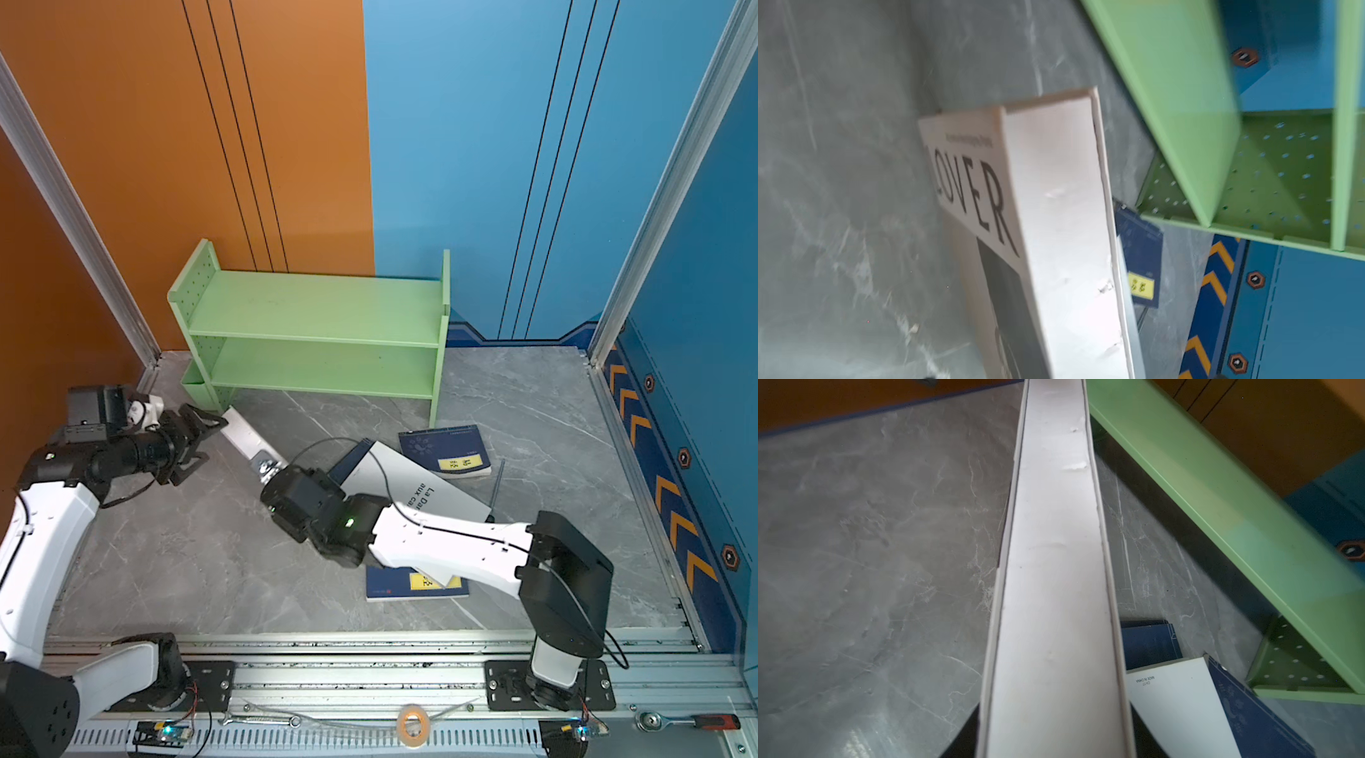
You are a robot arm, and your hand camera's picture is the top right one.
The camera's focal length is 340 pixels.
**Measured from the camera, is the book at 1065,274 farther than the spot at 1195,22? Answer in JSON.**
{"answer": false}

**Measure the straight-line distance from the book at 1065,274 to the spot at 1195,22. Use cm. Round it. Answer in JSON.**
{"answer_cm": 34}

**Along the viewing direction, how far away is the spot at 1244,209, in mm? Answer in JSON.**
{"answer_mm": 466}

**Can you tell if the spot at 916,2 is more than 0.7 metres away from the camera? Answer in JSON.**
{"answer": false}

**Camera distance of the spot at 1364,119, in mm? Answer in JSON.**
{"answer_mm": 435}

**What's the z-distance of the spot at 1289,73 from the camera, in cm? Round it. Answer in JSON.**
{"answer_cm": 56}

